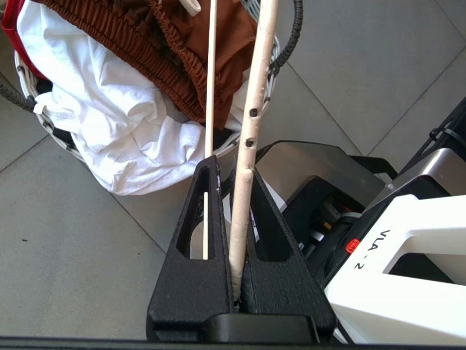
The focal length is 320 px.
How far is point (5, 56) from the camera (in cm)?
71.0
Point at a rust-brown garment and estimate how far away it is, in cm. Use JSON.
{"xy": [147, 29], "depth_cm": 33.8}
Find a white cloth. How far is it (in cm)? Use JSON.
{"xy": [104, 103], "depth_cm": 38.6}
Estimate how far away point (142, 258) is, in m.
0.756
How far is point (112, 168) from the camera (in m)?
0.407
